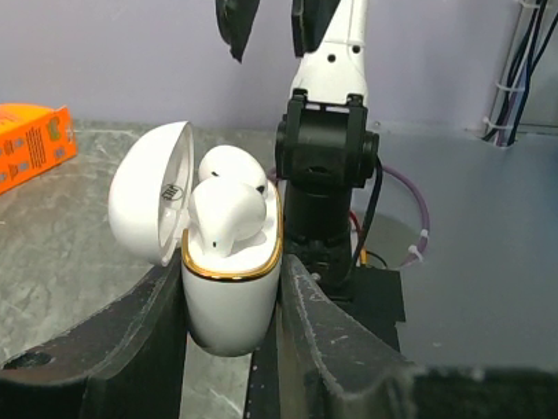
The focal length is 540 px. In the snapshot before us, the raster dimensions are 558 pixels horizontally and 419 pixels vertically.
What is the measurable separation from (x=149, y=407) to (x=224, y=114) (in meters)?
0.733

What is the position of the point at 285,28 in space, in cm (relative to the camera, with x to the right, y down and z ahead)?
(0.8, -24.5, 72.2)

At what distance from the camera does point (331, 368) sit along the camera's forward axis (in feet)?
0.241

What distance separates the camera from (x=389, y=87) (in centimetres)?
76.3

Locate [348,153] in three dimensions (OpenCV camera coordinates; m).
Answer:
(0.056, -0.046, 0.442)

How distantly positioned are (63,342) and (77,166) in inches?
24.12

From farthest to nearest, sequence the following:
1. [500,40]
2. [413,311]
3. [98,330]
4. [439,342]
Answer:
[500,40], [413,311], [439,342], [98,330]

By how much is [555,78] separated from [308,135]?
0.492 m

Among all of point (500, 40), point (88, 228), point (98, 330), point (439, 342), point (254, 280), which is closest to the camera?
point (98, 330)

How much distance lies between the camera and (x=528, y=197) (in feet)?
2.083

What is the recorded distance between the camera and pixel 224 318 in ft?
0.381

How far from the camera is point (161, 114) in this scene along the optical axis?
0.805 metres

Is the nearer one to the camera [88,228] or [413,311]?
[413,311]

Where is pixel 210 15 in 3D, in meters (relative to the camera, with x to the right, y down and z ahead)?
(-0.092, -0.262, 0.717)

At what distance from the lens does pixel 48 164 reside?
641mm

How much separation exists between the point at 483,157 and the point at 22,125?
0.568 meters

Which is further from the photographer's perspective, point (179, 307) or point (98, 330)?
point (179, 307)

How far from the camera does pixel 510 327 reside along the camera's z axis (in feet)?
1.503

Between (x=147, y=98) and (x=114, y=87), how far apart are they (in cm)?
5.1

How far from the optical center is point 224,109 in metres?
0.793

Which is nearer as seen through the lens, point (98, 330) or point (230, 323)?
point (98, 330)

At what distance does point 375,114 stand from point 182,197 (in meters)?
0.692

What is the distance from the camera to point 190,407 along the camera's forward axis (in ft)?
1.250
